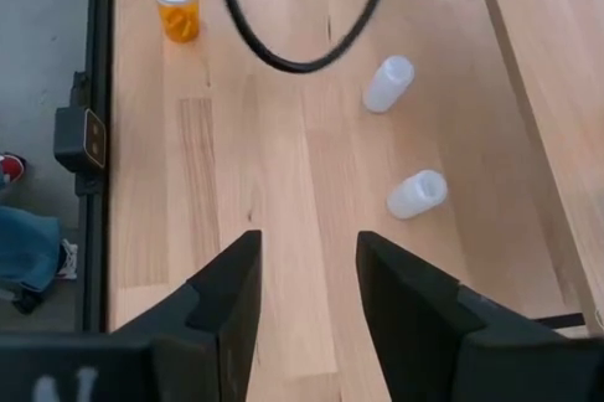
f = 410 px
Prompt: What's the small bottle located at (x=395, y=75)'s width?
Response: 3.1 cm

Prompt: Compute the real length of the small bottle located at (x=395, y=75).
Response: 6.4 cm

